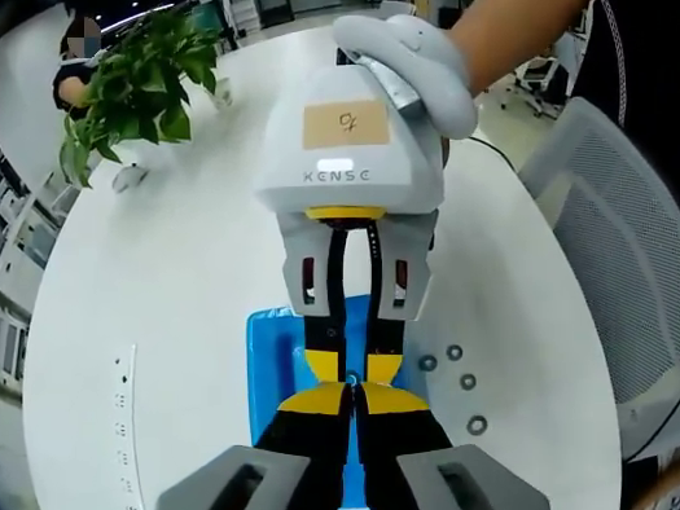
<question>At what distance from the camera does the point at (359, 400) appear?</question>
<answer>Estimated at 10.4 centimetres.</answer>
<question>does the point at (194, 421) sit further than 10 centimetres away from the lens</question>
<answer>Yes.</answer>
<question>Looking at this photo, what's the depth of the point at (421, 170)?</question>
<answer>8.0 centimetres from the camera.</answer>
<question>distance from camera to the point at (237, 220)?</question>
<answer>That's 36.2 centimetres.</answer>
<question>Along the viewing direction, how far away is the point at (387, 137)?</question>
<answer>I'd estimate 7.6 centimetres.</answer>
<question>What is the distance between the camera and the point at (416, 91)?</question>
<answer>Somewhere near 7.6 centimetres.</answer>
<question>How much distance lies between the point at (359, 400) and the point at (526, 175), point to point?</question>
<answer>Around 38.4 centimetres, point to point.</answer>
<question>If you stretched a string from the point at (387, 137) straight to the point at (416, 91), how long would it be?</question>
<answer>Around 2.2 centimetres.</answer>
